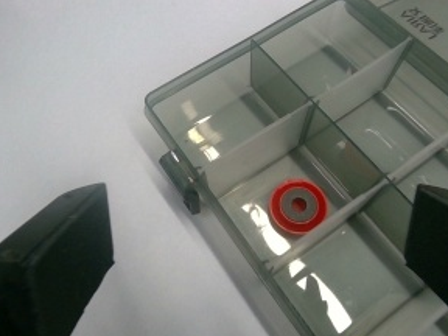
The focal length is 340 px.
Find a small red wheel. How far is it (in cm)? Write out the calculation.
Position in the image: (299, 204)
Edge pixels: (278, 225), (316, 187)
Apparent size = sqrt((316 - 278)^2 + (225 - 187)^2) = 54 px
Real size: about 2.9 cm
Distance from the camera = focal length * real size / apparent size = 340 * 2.9 / 54 = 18.3 cm
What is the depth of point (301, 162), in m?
0.186
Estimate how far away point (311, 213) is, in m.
0.169
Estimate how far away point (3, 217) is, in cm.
18.6
